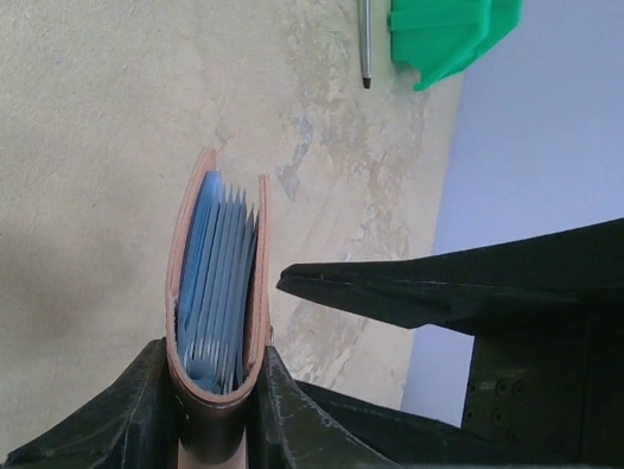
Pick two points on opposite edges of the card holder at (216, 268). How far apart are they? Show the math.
Physical span: about 2.3 cm
Edge pixels: (166, 330), (269, 330)
Span in the image = 269 - 166 = 103 px
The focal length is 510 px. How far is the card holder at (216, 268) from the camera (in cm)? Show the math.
Depth = focal length * physical span / span in the image = 510 * 2.3 / 103 = 11.4 cm
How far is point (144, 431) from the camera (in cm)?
8.2
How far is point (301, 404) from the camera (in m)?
0.10
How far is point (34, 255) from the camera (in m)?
0.20
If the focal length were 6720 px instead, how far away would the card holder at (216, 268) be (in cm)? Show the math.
Depth = focal length * physical span / span in the image = 6720 * 2.3 / 103 = 150.1 cm
